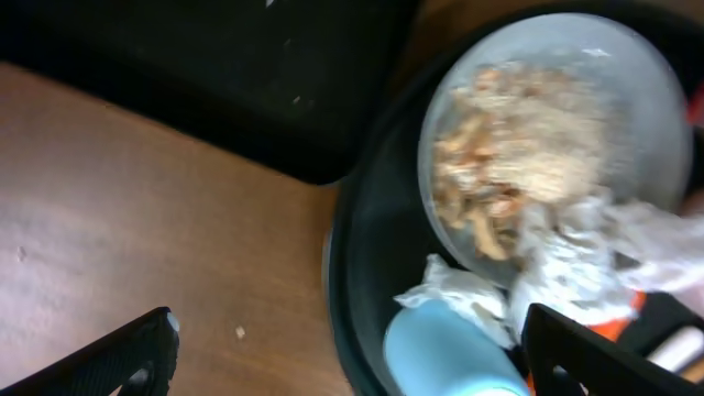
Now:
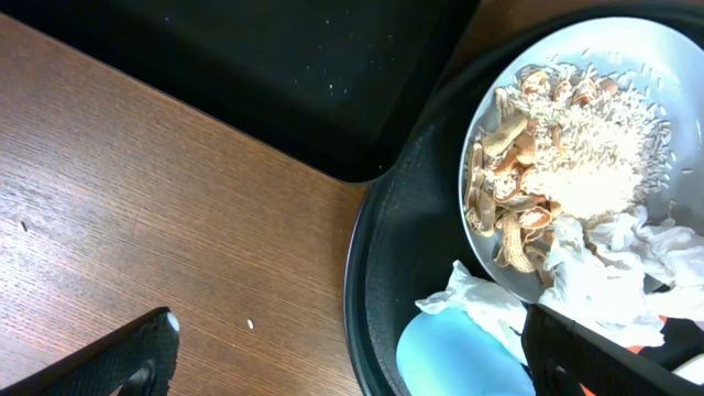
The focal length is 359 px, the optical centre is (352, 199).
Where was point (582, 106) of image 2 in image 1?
[535, 97]
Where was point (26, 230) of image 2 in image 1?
[25, 256]
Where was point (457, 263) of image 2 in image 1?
[432, 256]
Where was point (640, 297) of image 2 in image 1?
[612, 275]
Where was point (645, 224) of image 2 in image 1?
[611, 205]
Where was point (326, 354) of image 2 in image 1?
[316, 358]
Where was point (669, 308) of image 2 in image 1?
[642, 283]
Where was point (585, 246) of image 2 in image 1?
[553, 229]
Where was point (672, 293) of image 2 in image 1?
[642, 269]
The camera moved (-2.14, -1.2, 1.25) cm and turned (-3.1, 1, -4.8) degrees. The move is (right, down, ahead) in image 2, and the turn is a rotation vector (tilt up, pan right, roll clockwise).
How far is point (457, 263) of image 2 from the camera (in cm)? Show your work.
Same point in image 1: (432, 256)
Lens distortion: small
Without the rotation = (432, 256) rotated by (3.1, -1, 4.8) degrees = (421, 242)
Disparity in x = 421 - 457 = -36 px
Pixels from centre = 421 - 352 = 69 px
Depth = (focal length · move right - pixels from centre · move ahead) / disparity = (359 · (-2.14) - 69 · 1.25) / (-36) = (-768.26 - 86.25) / (-36) = -854.51 / (-36) = 23.7 cm
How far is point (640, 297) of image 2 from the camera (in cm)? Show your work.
Same point in image 1: (612, 275)
Lens distortion: small
Without the rotation = (612, 275) rotated by (3.1, -1, 4.8) degrees = (593, 275)
Disparity in x = 593 - 640 = -47 px
Pixels from centre = 593 - 352 = 241 px
Depth = (focal length · move right - pixels from centre · move ahead) / disparity = (359 · (-2.14) - 241 · 1.25) / (-47) = (-768.26 - 301.25) / (-47) = -1069.51 / (-47) = 22.8 cm
